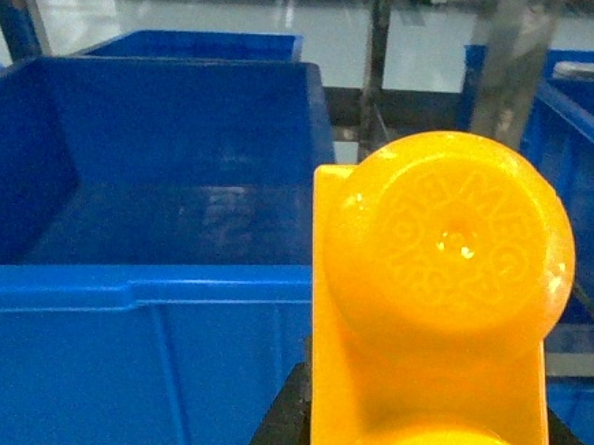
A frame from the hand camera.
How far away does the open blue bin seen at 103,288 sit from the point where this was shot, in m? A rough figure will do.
0.28 metres
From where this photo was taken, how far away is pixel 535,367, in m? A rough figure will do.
0.07 metres
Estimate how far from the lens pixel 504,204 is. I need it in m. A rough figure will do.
0.06 metres
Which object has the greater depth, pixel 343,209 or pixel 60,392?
pixel 60,392
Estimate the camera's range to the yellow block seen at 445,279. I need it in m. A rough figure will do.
0.06 metres
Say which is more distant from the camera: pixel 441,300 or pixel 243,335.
pixel 243,335
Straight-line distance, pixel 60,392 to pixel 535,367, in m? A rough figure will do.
0.33 metres
